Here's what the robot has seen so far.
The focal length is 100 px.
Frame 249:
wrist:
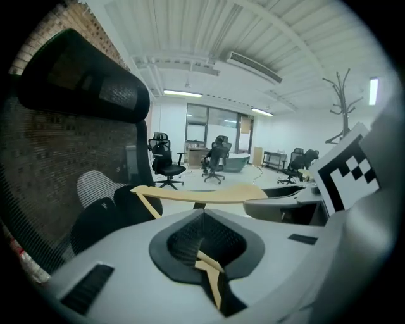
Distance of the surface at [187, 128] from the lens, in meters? 6.18 m
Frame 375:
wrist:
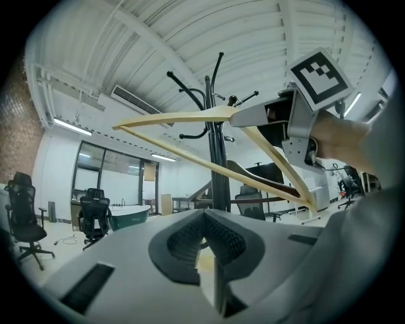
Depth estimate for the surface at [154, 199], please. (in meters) 6.46 m
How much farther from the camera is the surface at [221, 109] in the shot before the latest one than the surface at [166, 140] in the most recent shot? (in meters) 1.76 m
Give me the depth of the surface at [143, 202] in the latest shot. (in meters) 5.64 m
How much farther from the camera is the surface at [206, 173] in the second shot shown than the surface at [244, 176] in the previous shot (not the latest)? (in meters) 1.92 m
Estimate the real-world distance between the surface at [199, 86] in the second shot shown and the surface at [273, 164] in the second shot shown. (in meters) 3.91 m
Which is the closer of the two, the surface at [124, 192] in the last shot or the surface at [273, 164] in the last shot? the surface at [273, 164] in the last shot
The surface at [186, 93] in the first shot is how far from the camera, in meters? 4.05 m
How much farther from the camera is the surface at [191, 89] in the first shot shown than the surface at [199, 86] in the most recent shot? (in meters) 2.62 m
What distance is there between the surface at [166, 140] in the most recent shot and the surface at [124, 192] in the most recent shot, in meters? 4.21 m
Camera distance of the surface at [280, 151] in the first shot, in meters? 5.96 m
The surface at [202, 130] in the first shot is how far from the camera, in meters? 6.53 m
